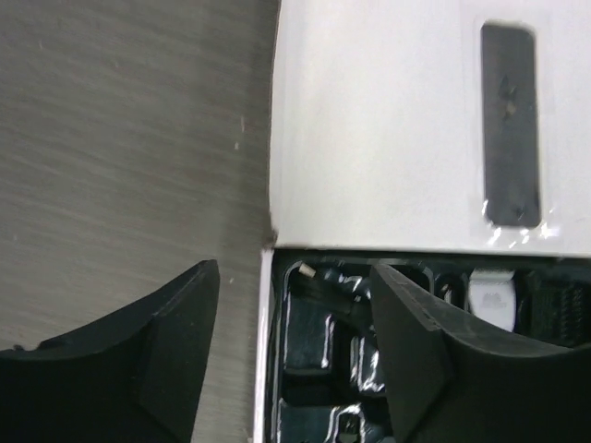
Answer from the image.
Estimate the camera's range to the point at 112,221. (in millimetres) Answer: 290 millimeters
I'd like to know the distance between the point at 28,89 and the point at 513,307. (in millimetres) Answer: 380 millimeters
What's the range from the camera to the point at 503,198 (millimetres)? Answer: 273 millimeters
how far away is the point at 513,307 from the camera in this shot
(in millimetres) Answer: 281 millimeters
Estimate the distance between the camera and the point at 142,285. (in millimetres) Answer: 293 millimeters
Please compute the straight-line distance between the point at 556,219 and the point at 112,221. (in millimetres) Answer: 318 millimeters
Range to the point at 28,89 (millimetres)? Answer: 284 millimeters
